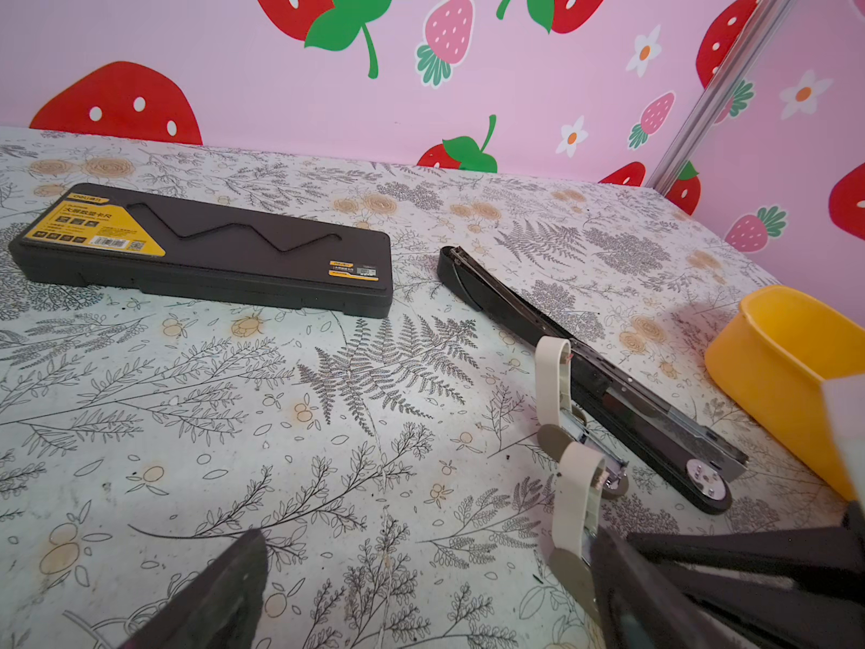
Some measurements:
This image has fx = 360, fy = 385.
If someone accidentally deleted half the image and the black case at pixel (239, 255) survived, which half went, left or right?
right

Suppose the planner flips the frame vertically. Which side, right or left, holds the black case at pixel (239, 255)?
left

